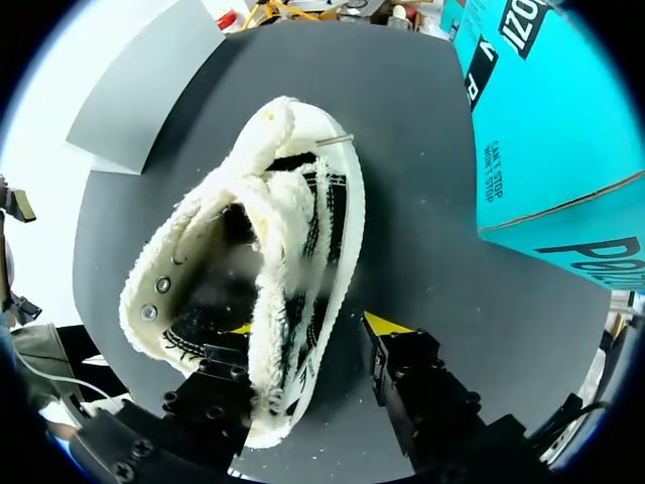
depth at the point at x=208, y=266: 4 inches.
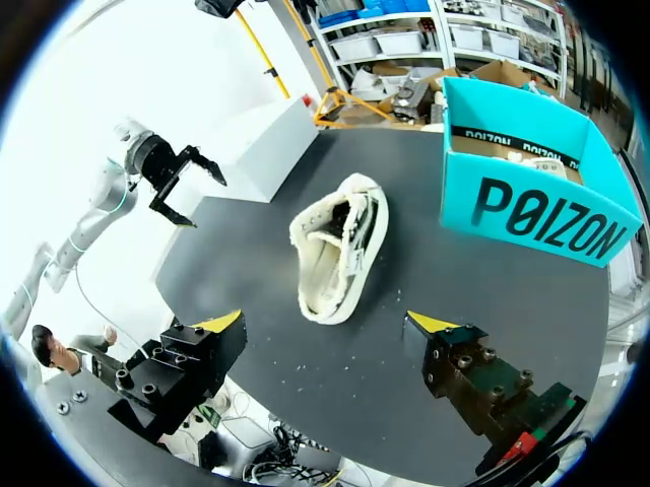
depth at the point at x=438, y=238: 12 inches.
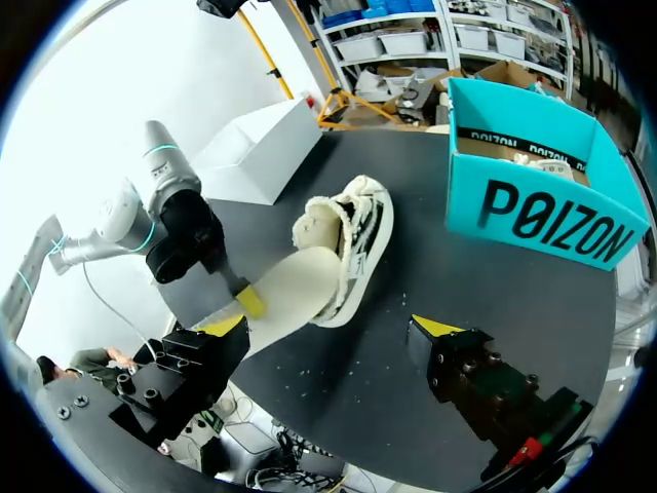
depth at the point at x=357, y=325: 12 inches.
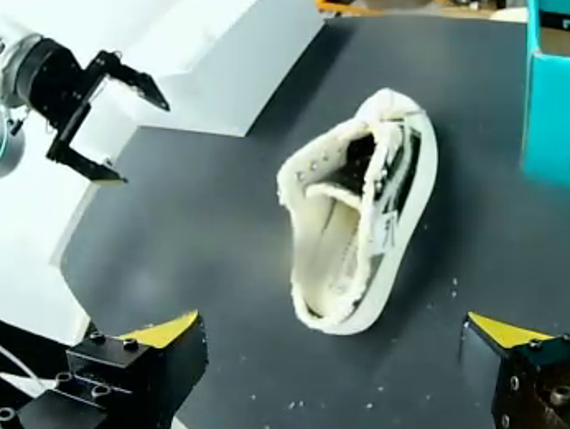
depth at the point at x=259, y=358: 13 inches.
